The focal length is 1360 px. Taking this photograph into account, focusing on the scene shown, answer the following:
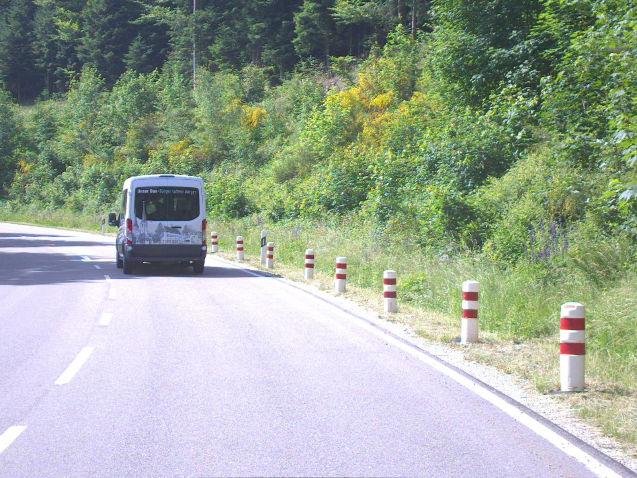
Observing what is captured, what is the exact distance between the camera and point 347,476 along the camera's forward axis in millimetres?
8092

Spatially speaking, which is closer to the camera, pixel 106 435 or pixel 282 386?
pixel 106 435

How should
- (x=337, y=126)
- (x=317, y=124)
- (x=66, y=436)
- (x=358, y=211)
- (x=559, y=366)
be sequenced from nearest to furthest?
(x=66, y=436) < (x=559, y=366) < (x=358, y=211) < (x=337, y=126) < (x=317, y=124)

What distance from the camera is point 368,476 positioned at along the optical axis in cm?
807

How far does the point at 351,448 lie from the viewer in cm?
898

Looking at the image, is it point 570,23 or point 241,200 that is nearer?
point 570,23

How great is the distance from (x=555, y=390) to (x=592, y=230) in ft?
38.6

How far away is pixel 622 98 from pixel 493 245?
197 inches

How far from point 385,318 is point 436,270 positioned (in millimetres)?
7147

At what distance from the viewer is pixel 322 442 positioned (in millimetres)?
9198

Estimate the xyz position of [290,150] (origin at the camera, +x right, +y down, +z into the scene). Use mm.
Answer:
(-1598, -5040, 78184)

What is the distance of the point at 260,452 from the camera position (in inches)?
346

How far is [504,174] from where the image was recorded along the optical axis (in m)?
33.6

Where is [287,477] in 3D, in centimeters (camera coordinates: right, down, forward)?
(-18, 139, 801)

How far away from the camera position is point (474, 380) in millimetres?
12776

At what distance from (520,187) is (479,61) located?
36.1 ft

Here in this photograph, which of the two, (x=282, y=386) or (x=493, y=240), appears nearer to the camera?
(x=282, y=386)

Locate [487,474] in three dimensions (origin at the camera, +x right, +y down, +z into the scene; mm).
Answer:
(1002, 1381, 8094)

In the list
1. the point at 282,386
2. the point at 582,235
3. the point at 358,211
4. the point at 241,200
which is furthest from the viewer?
the point at 241,200

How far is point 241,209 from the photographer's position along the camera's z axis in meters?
61.9

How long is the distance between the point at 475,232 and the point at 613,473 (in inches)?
862

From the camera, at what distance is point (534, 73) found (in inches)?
1507

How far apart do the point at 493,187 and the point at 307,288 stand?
556 cm
